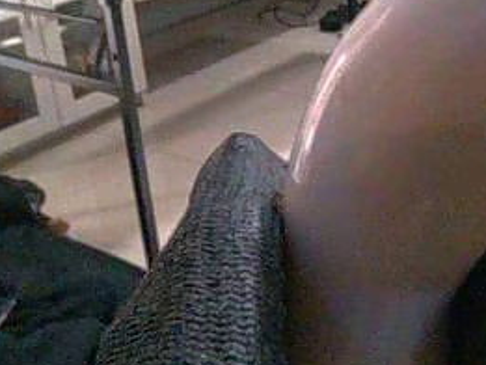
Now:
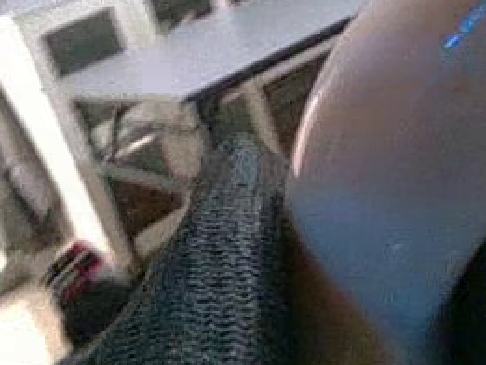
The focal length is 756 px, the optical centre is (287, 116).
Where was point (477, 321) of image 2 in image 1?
on the gripper
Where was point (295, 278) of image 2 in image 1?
on the gripper
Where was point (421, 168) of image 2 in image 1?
moved
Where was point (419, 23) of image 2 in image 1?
moved
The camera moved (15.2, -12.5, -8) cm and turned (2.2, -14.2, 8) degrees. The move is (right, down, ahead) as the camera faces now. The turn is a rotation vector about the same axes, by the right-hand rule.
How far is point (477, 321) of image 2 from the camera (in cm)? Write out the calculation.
In image 1: it moves with the camera, so can't triangulate
Depth: about 6.7 cm
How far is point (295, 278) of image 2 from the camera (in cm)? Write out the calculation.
In image 1: it moves with the camera, so can't triangulate
Depth: about 7.5 cm
